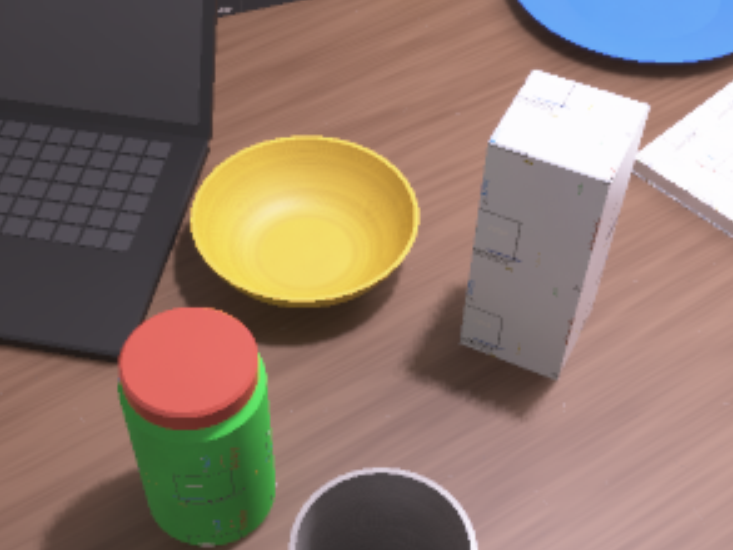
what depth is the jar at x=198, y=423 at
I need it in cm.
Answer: 54.8
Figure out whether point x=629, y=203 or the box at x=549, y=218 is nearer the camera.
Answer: box at x=549, y=218
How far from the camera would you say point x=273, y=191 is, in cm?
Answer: 81.7
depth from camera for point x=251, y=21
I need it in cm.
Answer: 97.0
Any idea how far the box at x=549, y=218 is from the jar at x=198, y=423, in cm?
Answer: 22.7
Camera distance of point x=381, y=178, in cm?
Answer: 80.3
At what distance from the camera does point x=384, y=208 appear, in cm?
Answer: 80.0
